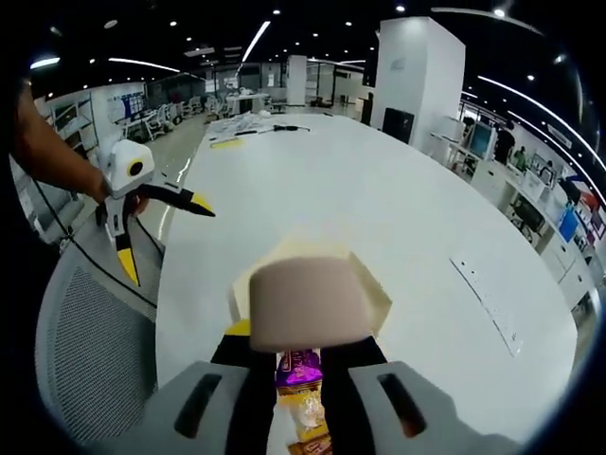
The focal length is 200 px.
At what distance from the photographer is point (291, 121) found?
1.232 m

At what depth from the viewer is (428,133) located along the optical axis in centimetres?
218.4

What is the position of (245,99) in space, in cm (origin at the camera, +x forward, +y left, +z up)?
(434.6, 145.0, 345.5)

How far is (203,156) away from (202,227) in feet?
1.570

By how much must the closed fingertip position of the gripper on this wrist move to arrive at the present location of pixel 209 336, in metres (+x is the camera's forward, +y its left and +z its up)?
(0.102, 0.138, -0.095)

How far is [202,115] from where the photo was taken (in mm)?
5600

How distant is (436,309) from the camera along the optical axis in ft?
0.879

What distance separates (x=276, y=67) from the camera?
5.191 metres

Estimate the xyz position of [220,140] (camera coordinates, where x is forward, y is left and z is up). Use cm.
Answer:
(87.3, 40.1, 44.3)

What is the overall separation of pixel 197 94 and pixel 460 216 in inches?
305.83

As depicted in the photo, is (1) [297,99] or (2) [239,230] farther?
(1) [297,99]

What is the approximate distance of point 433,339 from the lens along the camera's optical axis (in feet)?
0.746

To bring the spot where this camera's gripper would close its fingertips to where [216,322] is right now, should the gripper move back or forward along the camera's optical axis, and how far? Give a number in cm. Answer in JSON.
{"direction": "forward", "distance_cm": 12.0}

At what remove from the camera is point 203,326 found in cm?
24.0

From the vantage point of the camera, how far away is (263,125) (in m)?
1.099

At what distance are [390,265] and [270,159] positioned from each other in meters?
0.544

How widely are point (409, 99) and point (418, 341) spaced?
297.9cm

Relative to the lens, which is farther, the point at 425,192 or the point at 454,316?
the point at 425,192

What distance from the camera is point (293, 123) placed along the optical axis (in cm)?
118.3

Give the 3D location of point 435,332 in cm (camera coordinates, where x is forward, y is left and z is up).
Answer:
(23.6, -21.6, -16.5)

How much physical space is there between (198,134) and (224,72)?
3.156 m

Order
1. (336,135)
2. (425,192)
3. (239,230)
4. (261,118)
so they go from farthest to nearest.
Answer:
(261,118)
(336,135)
(425,192)
(239,230)

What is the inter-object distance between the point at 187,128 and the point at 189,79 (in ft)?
7.439

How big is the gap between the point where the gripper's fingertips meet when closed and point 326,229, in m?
0.292

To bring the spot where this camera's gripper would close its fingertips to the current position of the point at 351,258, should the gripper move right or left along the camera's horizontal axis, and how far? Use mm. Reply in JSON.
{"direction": "right", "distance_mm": 73}

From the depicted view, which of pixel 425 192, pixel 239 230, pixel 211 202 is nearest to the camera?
pixel 239 230

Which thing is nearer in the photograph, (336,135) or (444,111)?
(336,135)
